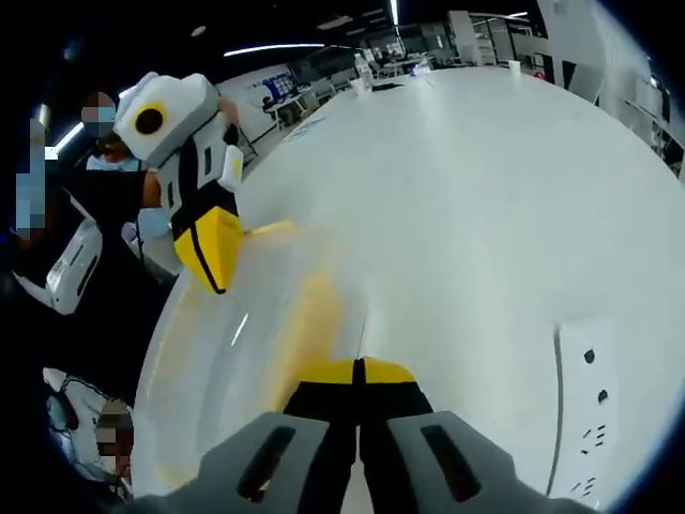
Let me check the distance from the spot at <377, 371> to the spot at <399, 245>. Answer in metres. 0.140
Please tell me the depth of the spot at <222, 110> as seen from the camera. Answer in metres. 0.128
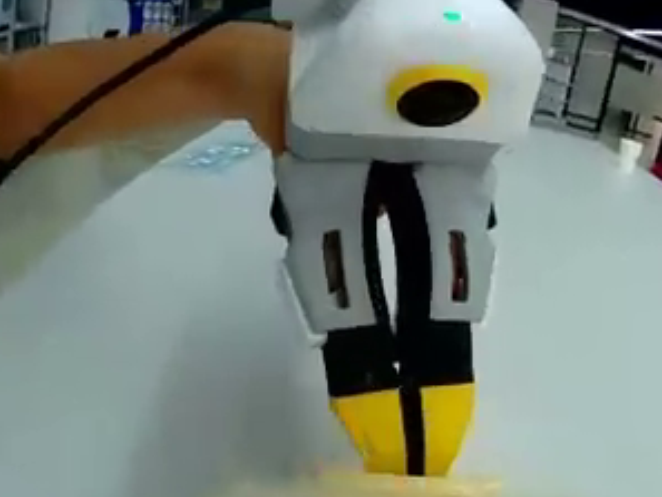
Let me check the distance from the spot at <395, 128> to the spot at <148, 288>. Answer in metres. 0.314
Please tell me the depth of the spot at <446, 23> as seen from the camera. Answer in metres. 0.112
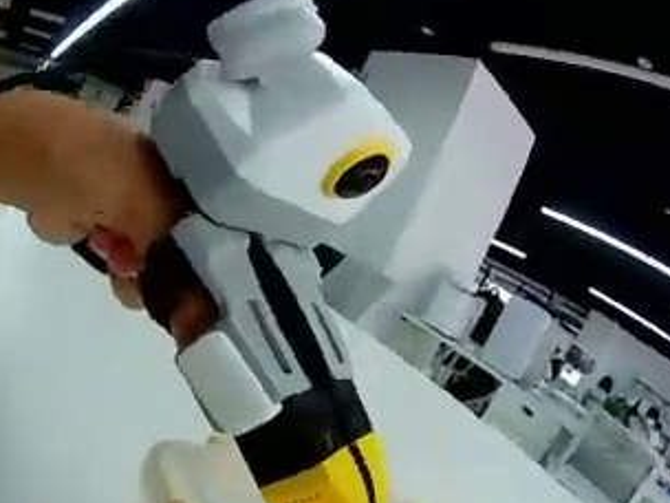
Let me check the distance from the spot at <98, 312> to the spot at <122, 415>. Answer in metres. 0.213
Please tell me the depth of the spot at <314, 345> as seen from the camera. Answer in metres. 0.162
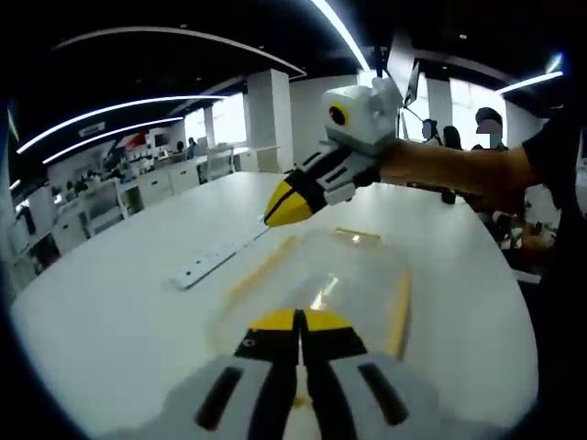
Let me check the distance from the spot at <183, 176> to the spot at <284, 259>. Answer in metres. 2.250
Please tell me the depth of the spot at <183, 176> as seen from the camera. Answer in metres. 2.028
